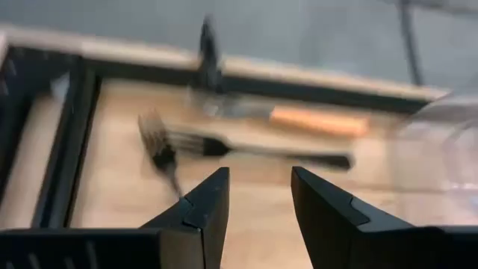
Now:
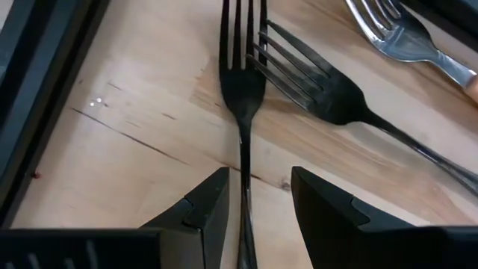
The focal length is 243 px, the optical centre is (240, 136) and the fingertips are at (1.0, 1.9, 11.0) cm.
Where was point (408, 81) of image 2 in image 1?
[246, 127]
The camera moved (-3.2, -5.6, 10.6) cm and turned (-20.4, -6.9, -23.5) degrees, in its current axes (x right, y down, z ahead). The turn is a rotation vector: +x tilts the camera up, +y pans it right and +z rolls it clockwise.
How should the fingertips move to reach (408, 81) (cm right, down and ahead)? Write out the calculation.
In image 1: (246, 127)
Lens distortion: small
Without the rotation = (246, 127) rotated by (20.4, 6.9, 23.5) degrees = (299, 47)
Disparity in x = 299 − 408 = -109 px
Pixels from centre = 299 − 240 = 59 px
Depth = (focal length × move right − pixels from centre × move ahead) ÷ disparity = (243 × (-3.2) − 59 × 10.6) ÷ (-109) = (-777.6 − 625.4) ÷ (-109) = -1403 ÷ (-109) = 12.9 cm
Right of the camera ≈ 9.1 cm
Down from the camera ≈ -3.0 cm
Offset = (right, down, depth) − fingertips = (9.1, -3.0, 12.9) − (1.0, 1.9, 11.0) = (8.1, -4.9, 1.9) cm
Would closing now pinch that exact spot? no
